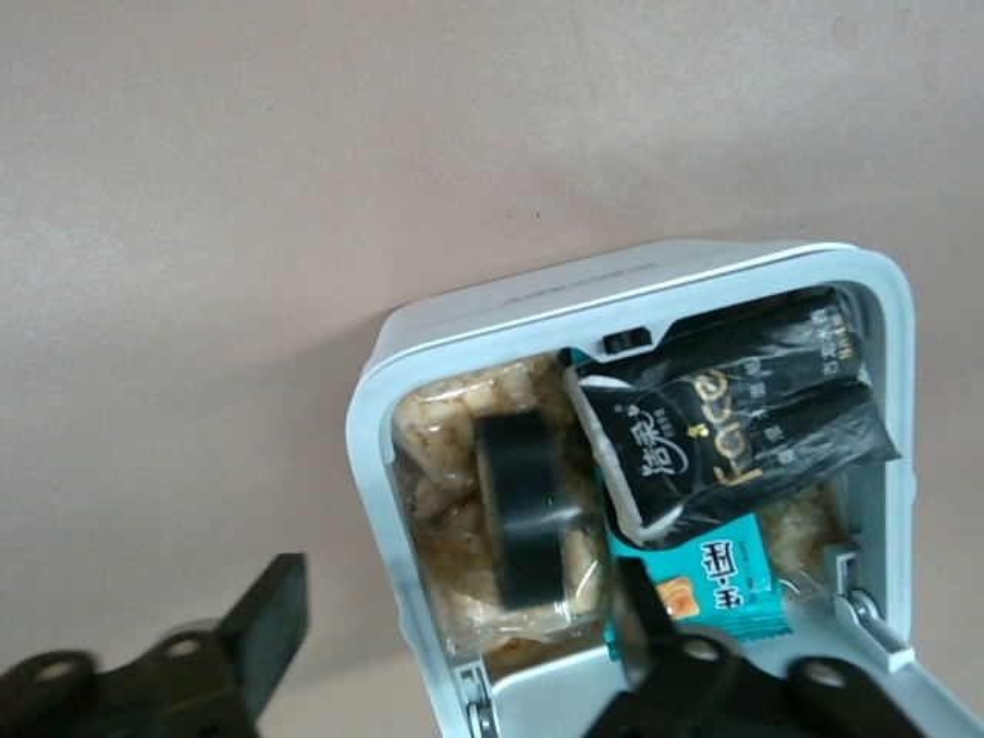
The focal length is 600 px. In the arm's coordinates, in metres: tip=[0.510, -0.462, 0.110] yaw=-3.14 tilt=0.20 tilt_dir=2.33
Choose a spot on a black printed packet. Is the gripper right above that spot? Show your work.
Black printed packet: pixel (712, 426)
Spot straight below the gripper: (455, 570)
Error right in the image ~ 0.067 m
Error up in the image ~ 0.049 m
Image right, in the arm's axes = (cos(yaw), sin(yaw)) = (cos(-3.14), sin(-3.14)) = (-1.000, -0.002)
Image up, in the arm's axes = (-sin(yaw), cos(yaw)) = (0.002, -1.000)
Move = error right * image right + error up * image up = 0.067 * (-1.000, -0.002) + 0.049 * (0.002, -1.000) = (-0.067, -0.049) m
Goal = tip + move = (0.510, -0.462) + (-0.067, -0.049) = (0.443, -0.511) m
Distance to move = sqrt((-0.067)**2 + (-0.049)**2) = 0.083 m
Lined up (within 0.02 m)? 0.083 >= 0.02, so no
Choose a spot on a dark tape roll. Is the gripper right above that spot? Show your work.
Dark tape roll: pixel (528, 508)
Spot straight below the gripper: (455, 570)
Error right in the image ~ 0.019 m
Error up in the image ~ 0.026 m
Image right, in the arm's axes = (cos(yaw), sin(yaw)) = (cos(-3.14), sin(-3.14)) = (-1.000, -0.002)
Image up, in the arm's axes = (-sin(yaw), cos(yaw)) = (0.002, -1.000)
Move = error right * image right + error up * image up = 0.019 * (-1.000, -0.002) + 0.026 * (0.002, -1.000) = (-0.019, -0.026) m
Goal = tip + move = (0.510, -0.462) + (-0.019, -0.026) = (0.491, -0.488) m
Distance to move = sqrt((-0.019)**2 + (-0.026)**2) = 0.032 m
Lined up (within 0.02 m)? 0.032 >= 0.02, so no
